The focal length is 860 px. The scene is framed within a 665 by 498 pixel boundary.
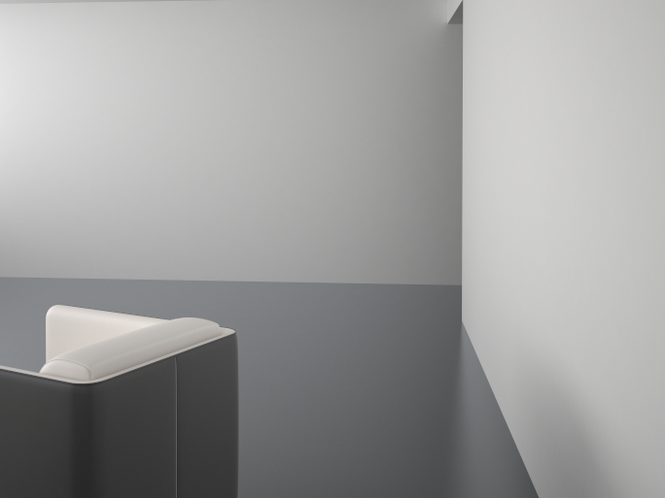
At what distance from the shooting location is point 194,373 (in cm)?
272

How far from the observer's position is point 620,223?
2.11m

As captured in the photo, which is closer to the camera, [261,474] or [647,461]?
[647,461]

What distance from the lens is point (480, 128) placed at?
4.93m

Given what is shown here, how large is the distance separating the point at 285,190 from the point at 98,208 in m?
1.71

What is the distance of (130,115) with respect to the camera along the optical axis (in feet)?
24.7

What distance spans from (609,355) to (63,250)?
20.7ft

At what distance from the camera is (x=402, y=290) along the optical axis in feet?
23.9

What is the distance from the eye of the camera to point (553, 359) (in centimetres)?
296

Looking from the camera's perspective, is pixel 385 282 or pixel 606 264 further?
pixel 385 282

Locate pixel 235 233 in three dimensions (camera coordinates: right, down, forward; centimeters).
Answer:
(-86, -14, 762)

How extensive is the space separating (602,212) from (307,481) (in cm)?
169

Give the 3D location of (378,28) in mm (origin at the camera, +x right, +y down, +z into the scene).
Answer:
(405, -1913, 7302)

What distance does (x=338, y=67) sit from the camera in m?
7.37

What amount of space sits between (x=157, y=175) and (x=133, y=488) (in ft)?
17.6

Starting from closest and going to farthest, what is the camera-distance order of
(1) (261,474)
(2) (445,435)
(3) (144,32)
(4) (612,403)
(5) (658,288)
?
(5) (658,288), (4) (612,403), (1) (261,474), (2) (445,435), (3) (144,32)

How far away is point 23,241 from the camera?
7737 mm

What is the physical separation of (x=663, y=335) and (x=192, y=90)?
243 inches

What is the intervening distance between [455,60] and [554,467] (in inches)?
194

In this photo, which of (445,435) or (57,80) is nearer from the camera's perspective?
(445,435)

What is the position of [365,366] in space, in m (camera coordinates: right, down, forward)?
(0.18, 0.66, 4.98)

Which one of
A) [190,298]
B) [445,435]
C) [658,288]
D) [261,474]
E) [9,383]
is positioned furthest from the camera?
[190,298]

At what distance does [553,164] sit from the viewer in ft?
9.49
